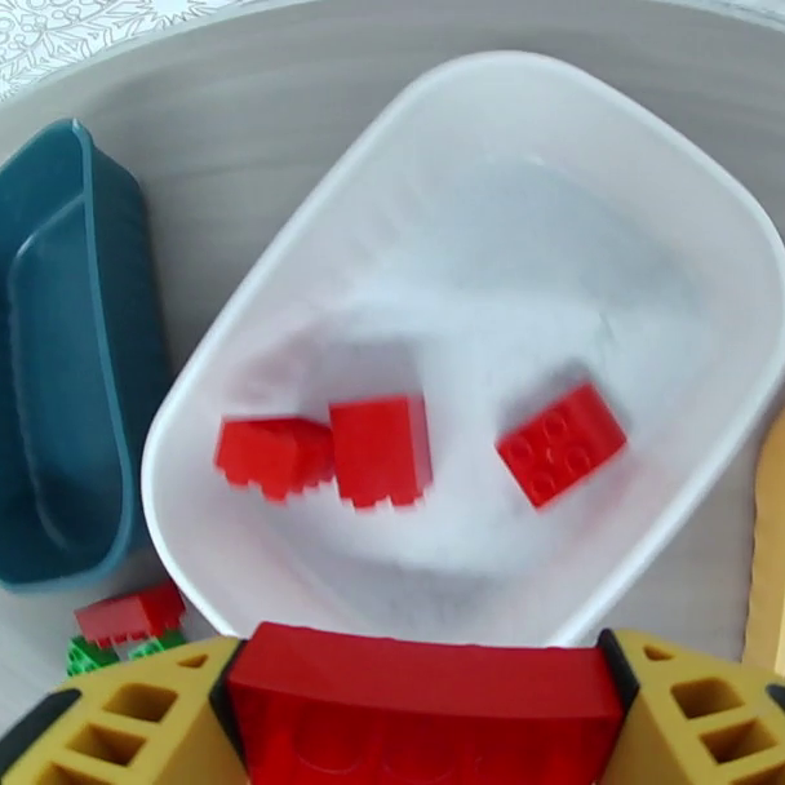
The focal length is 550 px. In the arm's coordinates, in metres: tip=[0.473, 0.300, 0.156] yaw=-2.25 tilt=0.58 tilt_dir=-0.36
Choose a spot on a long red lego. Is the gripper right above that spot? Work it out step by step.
Long red lego: at (421, 683)
Spot straight below the gripper: (443, 667)
Offset right in the picture ~ 0.000 m
Offset up in the picture ~ 0.006 m (as if seen from straight overhead; perspective puts the point's pixel below the landing spot)
Picture right, in the arm's axes = (cos(yaw), sin(yaw)) = (cos(-2.25), sin(-2.25)) = (-0.628, -0.778)
Picture up, in the arm's axes = (-sin(yaw), cos(yaw)) = (0.778, -0.628)
Move = offset right * picture right + offset up * picture up = 0.000 * (-0.628, -0.778) + 0.006 * (0.778, -0.628) = (0.005, -0.004) m
New position = tip + move = (0.473, 0.300) + (0.005, -0.004) = (0.478, 0.296) m
Length of the move = sqrt(0.005**2 + (-0.004)**2) = 0.006 m
Lined up (within 0.02 m)? 0.006 < 0.02, so yes
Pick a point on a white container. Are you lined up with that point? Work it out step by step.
White container: at (705, 195)
Spot straight below the gripper: (443, 667)
Offset right in the picture ~ 0.079 m
Offset up in the picture ~ 0.123 m
Picture right, in the arm's axes = (cos(yaw), sin(yaw)) = (cos(-2.25), sin(-2.25)) = (-0.628, -0.778)
Picture up, in the arm's axes = (-sin(yaw), cos(yaw)) = (0.778, -0.628)
Move = offset right * picture right + offset up * picture up = 0.079 * (-0.628, -0.778) + 0.123 * (0.778, -0.628) = (0.046, -0.139) m
New position = tip + move = (0.473, 0.300) + (0.046, -0.139) = (0.519, 0.161) m
Length of the move = sqrt(0.046**2 + (-0.139)**2) = 0.146 m
Lined up (within 0.02 m)? 0.146 >= 0.02, so no
